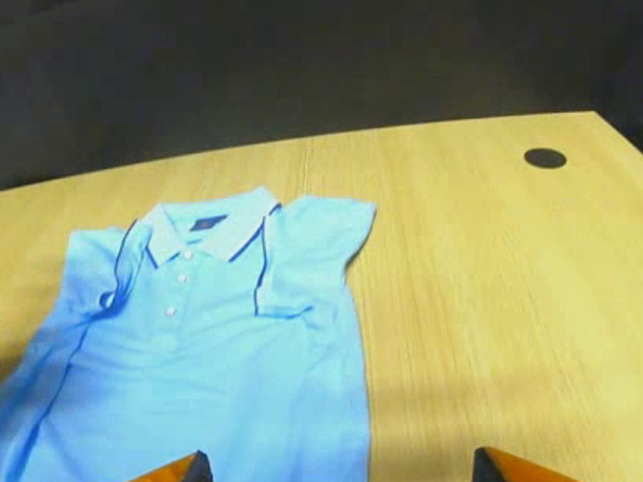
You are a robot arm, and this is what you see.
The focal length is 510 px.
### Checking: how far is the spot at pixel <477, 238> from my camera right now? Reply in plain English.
Roughly 45.6 centimetres.

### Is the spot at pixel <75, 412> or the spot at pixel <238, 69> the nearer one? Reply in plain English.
It's the spot at pixel <75, 412>.

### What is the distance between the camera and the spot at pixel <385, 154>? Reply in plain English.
63.0 centimetres or so.

